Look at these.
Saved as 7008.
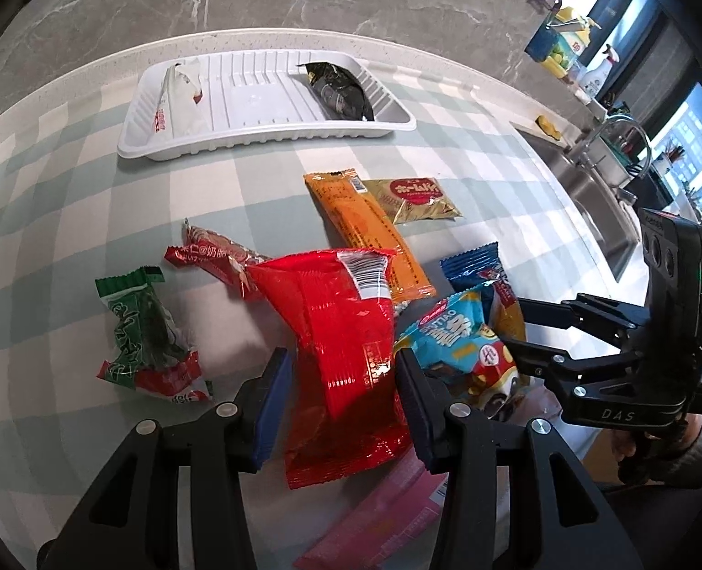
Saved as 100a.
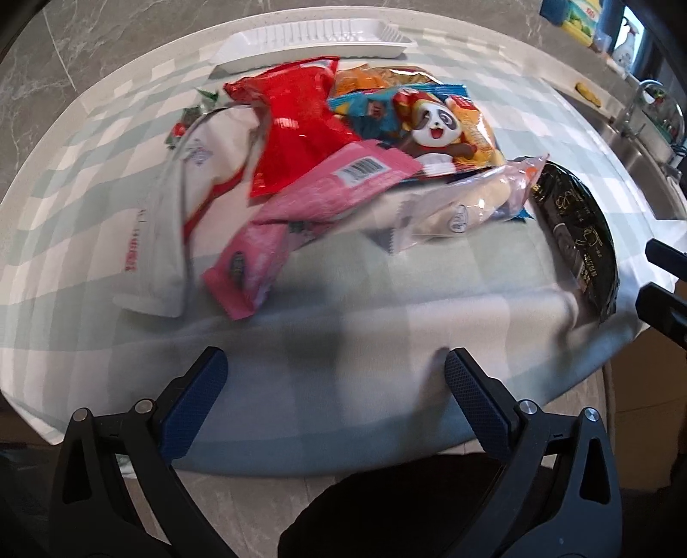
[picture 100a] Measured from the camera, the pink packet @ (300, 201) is 117 mm away.
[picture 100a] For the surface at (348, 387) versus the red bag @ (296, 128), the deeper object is the red bag @ (296, 128).
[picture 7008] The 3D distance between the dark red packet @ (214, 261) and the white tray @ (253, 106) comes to 201 mm.
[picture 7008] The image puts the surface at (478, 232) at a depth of 246 mm.
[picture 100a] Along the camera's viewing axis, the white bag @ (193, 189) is 133 mm out.
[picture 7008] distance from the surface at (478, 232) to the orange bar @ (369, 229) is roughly 129 mm
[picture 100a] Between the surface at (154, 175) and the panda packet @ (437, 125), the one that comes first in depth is the panda packet @ (437, 125).
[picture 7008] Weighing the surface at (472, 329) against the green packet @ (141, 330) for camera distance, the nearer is the green packet @ (141, 330).
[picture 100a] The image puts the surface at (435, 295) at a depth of 134 mm.
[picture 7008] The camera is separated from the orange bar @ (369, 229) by 178 mm.
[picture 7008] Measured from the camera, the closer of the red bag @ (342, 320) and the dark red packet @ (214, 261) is the red bag.
